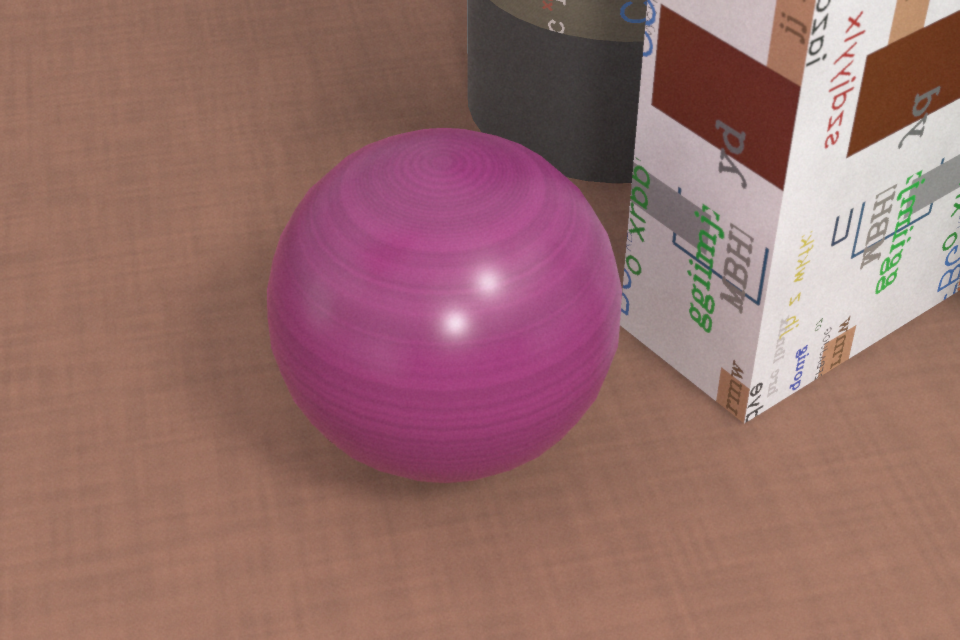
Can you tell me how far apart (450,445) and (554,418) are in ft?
0.064

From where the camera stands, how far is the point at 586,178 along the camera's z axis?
37.3cm

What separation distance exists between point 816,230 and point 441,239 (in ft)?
0.249

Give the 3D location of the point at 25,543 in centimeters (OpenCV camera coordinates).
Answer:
(-8.6, 4.2, 28.8)

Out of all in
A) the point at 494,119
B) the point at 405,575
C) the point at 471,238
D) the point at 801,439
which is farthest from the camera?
the point at 494,119

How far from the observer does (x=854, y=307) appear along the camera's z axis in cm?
31.4

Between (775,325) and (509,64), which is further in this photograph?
(509,64)

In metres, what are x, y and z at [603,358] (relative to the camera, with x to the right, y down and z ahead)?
(0.022, 0.007, 0.276)

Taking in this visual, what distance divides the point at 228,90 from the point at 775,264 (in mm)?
177

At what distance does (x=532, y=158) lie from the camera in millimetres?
277

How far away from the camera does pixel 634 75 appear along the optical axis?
353 millimetres

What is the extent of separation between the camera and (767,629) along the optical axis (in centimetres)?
27.4

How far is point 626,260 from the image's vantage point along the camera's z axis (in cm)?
32.1

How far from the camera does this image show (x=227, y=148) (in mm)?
384

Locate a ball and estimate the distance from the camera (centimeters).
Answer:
(444, 305), 25.5 centimeters

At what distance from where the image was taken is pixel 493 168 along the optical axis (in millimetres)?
267

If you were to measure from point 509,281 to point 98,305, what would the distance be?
0.121 meters

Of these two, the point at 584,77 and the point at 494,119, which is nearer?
the point at 584,77
